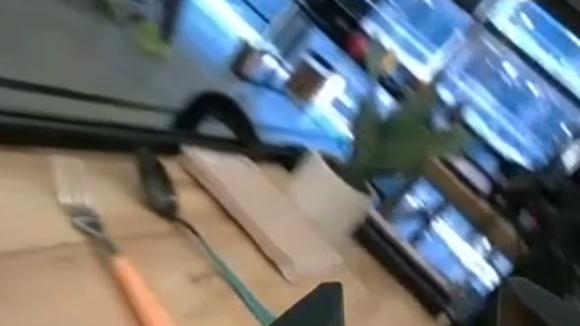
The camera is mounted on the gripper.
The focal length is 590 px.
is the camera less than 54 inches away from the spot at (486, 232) No
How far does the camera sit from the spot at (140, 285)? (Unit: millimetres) Looks like 377 millimetres.
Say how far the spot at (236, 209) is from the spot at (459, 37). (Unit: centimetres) Around 441.3 centimetres.
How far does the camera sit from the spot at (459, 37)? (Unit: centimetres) Somewhere near 462.3 centimetres.
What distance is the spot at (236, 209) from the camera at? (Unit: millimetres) The camera is 575 millimetres from the spot at (236, 209).
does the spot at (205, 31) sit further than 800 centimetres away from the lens No
